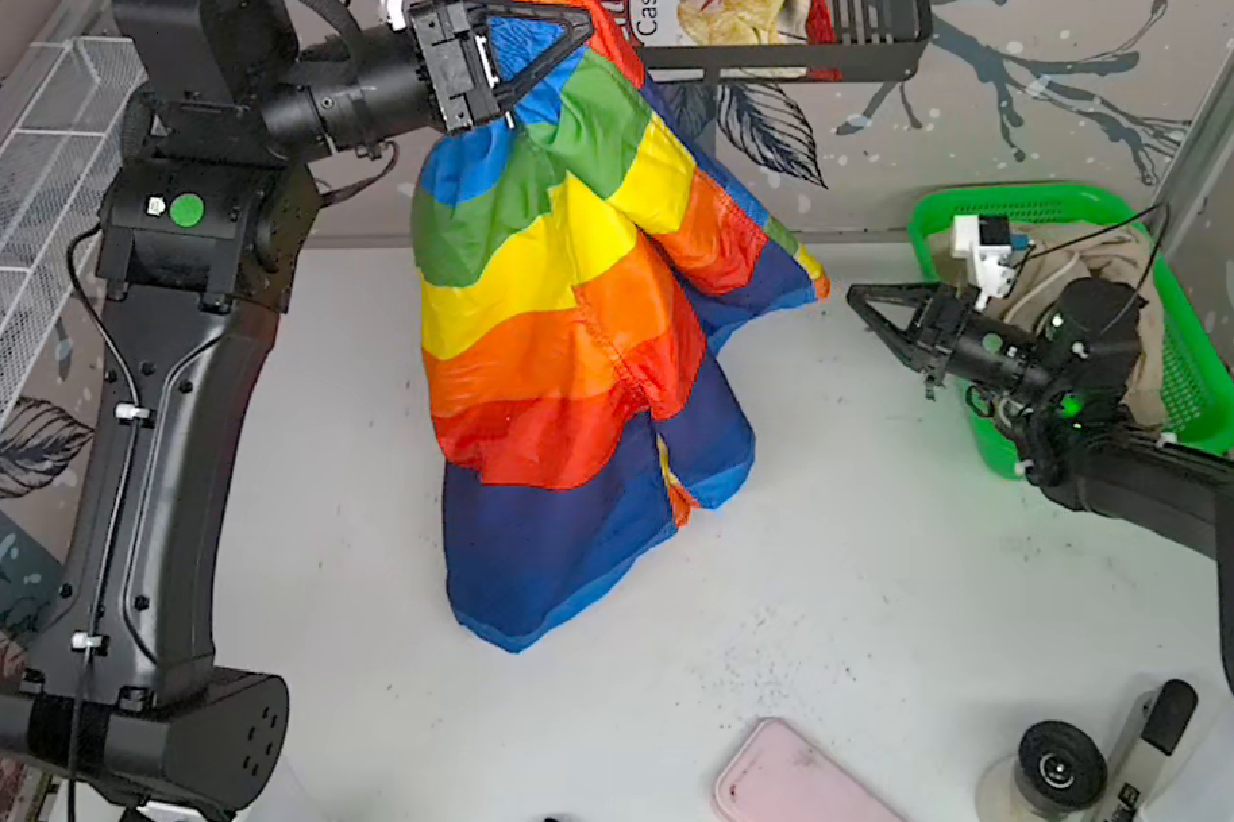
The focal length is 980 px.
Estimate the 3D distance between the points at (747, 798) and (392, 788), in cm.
29.9
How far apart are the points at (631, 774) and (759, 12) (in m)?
0.681
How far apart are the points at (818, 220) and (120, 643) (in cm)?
100.5
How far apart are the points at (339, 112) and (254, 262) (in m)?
0.097
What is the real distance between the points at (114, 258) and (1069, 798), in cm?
71.7
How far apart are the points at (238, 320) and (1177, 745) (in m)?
0.794
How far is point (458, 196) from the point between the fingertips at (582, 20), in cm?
14.6
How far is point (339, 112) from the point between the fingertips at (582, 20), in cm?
14.7
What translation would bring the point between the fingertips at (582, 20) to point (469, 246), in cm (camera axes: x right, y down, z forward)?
-8.2, 12.0, 10.1
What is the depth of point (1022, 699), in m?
0.872
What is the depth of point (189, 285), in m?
0.439
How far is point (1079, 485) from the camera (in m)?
0.707
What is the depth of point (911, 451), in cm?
104.4
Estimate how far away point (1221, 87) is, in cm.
110.8
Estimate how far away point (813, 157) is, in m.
1.227
